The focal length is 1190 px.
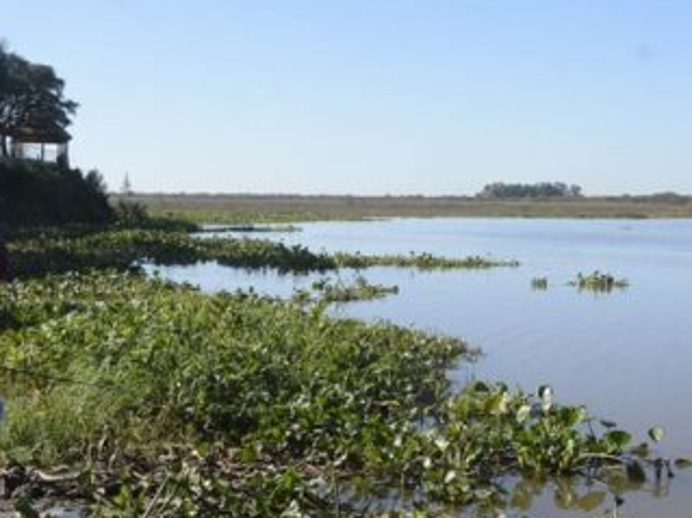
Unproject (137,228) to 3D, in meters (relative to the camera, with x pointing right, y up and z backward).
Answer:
(-8.02, 1.17, -45.49)

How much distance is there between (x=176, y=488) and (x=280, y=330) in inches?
278

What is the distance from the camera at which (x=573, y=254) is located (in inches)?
1848

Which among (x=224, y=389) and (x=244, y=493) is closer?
(x=244, y=493)

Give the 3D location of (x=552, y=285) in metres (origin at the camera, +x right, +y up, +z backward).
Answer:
(5.22, -0.68, -30.62)

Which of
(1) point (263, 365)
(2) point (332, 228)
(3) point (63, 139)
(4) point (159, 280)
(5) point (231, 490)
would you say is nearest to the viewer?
(5) point (231, 490)

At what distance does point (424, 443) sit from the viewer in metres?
9.73

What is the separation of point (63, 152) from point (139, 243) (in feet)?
62.9

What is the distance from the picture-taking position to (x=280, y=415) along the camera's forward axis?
1043 centimetres

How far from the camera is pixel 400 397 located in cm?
1215

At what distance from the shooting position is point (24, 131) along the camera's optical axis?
55386 millimetres

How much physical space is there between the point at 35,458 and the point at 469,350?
9.74 meters

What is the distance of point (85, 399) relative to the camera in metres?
9.80

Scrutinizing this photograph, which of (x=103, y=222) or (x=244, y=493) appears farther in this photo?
(x=103, y=222)

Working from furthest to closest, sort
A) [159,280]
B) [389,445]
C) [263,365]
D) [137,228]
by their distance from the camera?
[137,228] → [159,280] → [263,365] → [389,445]

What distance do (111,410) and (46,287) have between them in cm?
1118

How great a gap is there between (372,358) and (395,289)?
14200 mm

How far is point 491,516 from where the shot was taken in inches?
335

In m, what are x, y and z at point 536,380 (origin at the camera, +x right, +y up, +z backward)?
(2.46, -1.57, -15.46)

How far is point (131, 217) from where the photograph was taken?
52419 mm

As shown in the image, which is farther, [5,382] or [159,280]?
[159,280]

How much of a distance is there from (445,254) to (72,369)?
108 ft

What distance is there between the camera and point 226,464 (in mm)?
9200
